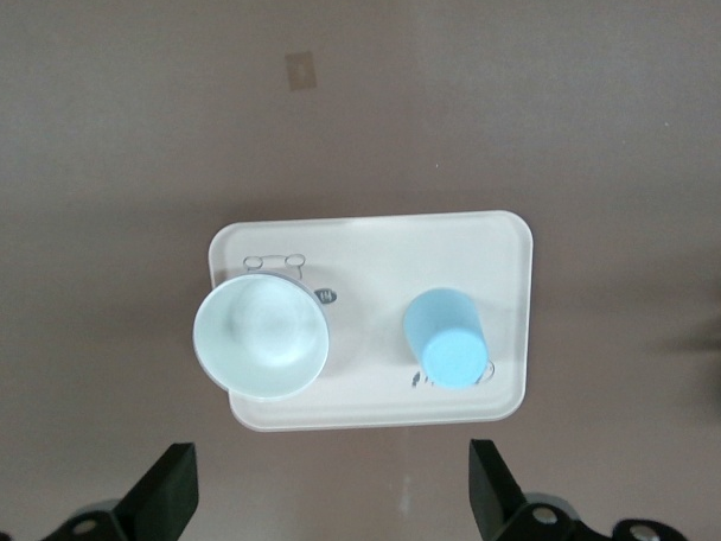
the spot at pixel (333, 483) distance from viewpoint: 20 inches
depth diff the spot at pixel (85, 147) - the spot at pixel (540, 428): -3 inches
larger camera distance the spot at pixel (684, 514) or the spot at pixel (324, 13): the spot at pixel (684, 514)
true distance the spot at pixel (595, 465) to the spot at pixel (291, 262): 16 inches
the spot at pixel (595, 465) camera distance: 20 inches
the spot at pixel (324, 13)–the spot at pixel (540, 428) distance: 18 inches
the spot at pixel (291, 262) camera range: 17 inches
